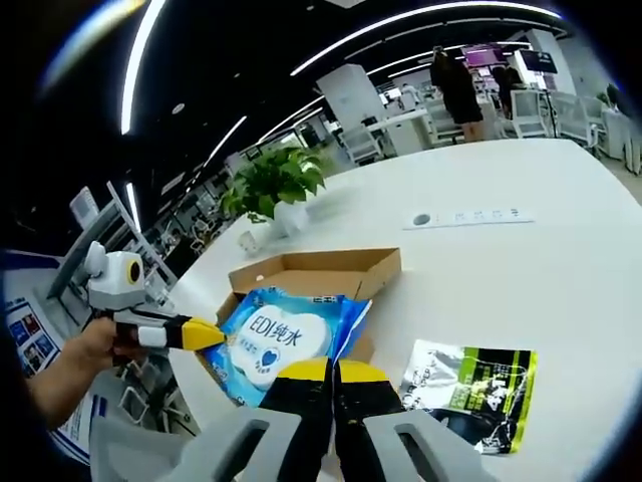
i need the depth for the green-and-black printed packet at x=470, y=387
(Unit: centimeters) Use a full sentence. The green-and-black printed packet at x=470, y=387 lies at roughly 16.0 centimeters from the camera.
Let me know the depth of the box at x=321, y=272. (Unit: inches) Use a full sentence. Measured from the camera, the box at x=321, y=272 is 17.0 inches away.
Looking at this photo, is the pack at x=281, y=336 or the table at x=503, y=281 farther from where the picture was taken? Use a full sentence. Of the two, the pack at x=281, y=336 and the table at x=503, y=281, the farther is the table.
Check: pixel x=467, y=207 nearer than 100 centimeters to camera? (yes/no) yes
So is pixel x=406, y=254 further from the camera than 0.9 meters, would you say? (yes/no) no
